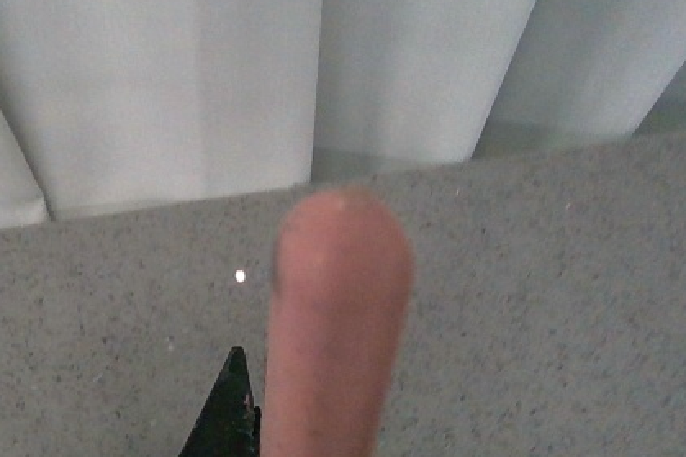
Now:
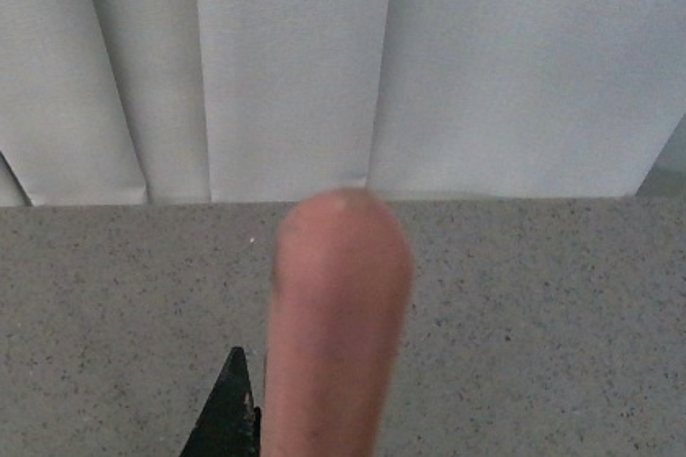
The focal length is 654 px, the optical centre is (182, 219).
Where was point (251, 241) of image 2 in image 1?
out of view
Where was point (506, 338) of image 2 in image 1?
[166, 345]
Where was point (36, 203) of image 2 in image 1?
out of view
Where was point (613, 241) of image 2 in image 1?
[275, 232]
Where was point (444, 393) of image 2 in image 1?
[100, 413]
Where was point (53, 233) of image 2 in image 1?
out of view
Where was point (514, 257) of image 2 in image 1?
[182, 262]
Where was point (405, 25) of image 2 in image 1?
[0, 47]
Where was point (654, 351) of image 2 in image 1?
hidden
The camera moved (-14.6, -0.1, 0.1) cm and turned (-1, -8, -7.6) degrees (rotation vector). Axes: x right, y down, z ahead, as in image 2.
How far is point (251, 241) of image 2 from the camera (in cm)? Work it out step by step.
Same point in image 1: out of view, so can't triangulate
Estimated depth ≈ 41.2 cm
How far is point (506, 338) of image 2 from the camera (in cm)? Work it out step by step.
Same point in image 1: (166, 345)
Lens distortion: small
Without the rotation = (166, 345) rotated by (1, 8, 7.6) degrees = (241, 337)
Disparity in x = 241 - 506 = -265 px
Pixels from centre = 241 - 182 = 59 px
Depth = (focal length × move right - pixels from centre × move ahead) / disparity = (654 × (-14.6) - 59 × 0.1) / (-265) = (-9548.4 - 5.9) / (-265) = -9554.3 / (-265) = 36.1 cm
